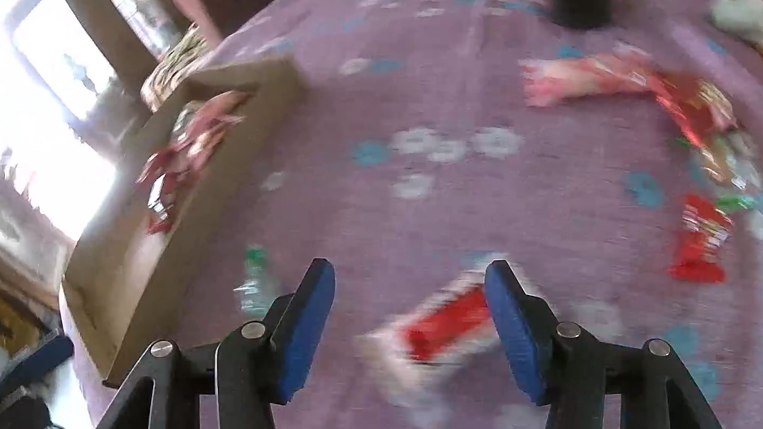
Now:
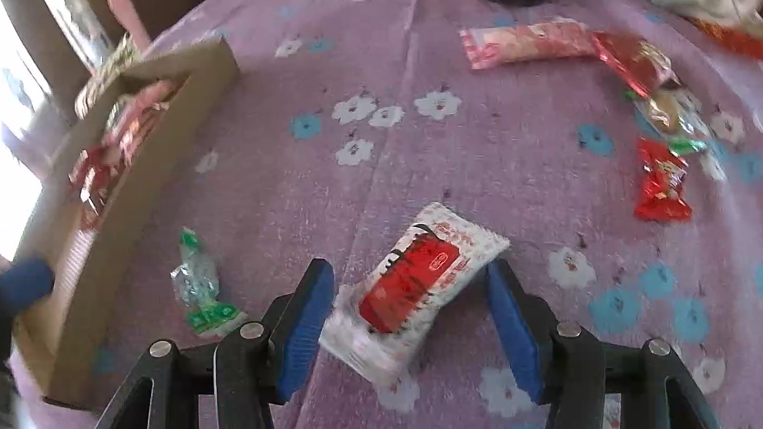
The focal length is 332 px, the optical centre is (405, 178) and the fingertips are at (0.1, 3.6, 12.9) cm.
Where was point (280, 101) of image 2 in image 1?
[344, 124]
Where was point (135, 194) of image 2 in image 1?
[203, 205]
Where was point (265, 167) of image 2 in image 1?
[328, 192]
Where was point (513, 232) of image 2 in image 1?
[552, 282]
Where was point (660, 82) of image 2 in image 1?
[716, 130]
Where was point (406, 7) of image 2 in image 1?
[470, 27]
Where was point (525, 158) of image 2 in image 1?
[574, 206]
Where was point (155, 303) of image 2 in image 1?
[220, 315]
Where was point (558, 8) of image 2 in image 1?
[621, 32]
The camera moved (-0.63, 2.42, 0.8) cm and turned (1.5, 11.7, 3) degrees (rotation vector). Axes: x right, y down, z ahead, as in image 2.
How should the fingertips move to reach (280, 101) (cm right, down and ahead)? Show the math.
Same point in image 1: (344, 124)
Lens distortion: too large to triangulate
Depth by eye: about 21.3 cm
Right of the camera: about -8.6 cm
Down from the camera: about -5.3 cm
Offset = (right, down, depth) - fingertips = (-8.6, -5.3, 21.3) - (0.1, 3.6, 12.9) = (-8.7, -8.9, 8.4) cm
If I closed now, would that point be between the fingertips? no
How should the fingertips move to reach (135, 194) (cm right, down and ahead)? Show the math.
Same point in image 1: (203, 205)
Lens distortion: too large to triangulate
Depth by eye: about 15.8 cm
Right of the camera: about -17.0 cm
Down from the camera: about 1.0 cm
Offset = (right, down, depth) - fingertips = (-17.0, 1.0, 15.8) - (0.1, 3.6, 12.9) = (-17.1, -2.6, 2.9) cm
If I closed now, would that point be between the fingertips? no
